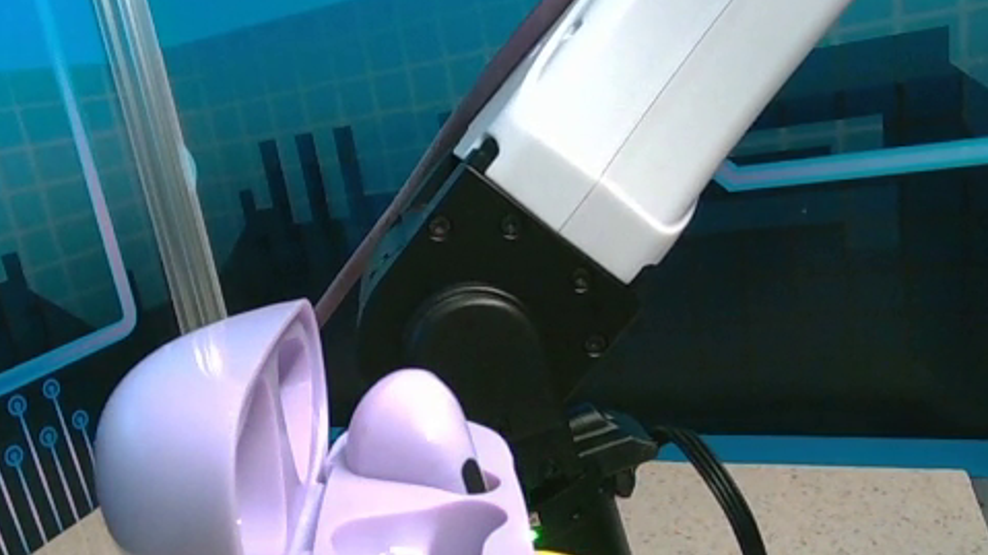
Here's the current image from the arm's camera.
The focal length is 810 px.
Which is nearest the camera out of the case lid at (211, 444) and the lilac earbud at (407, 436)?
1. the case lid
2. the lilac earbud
1.
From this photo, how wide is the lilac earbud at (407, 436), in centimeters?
1.2 cm.
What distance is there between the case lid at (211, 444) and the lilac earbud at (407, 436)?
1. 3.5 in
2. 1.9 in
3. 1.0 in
3.
